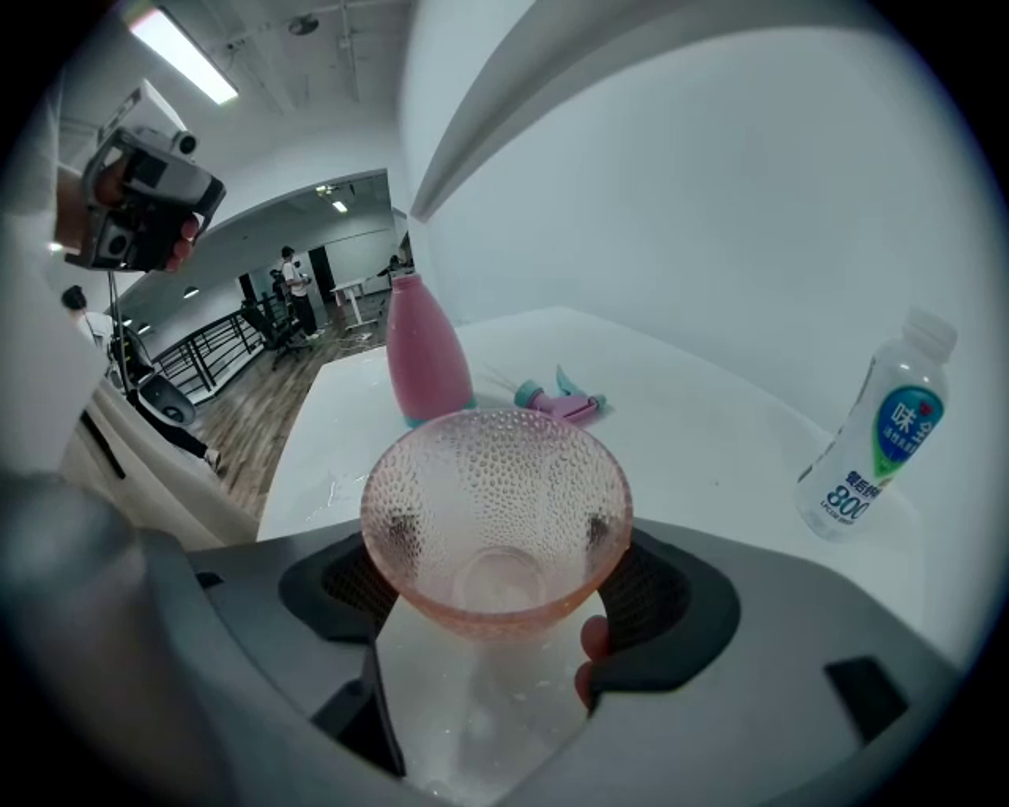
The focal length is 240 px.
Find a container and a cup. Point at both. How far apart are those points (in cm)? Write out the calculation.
Container: at (426, 350), depth ≈ 21.0 cm
Cup: at (497, 473), depth ≈ 9.8 cm
Gap in the image plane ≈ 10.1 cm
Depth gap = 21.0 − 9.8 = 11.2 cm
Straight-line distance = √(gap in the image plane² + depth gap²) = √(10.1² + 11.2²) = 15.1 cm
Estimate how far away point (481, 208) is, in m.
1.003
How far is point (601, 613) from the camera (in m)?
0.101
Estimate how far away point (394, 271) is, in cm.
458.1
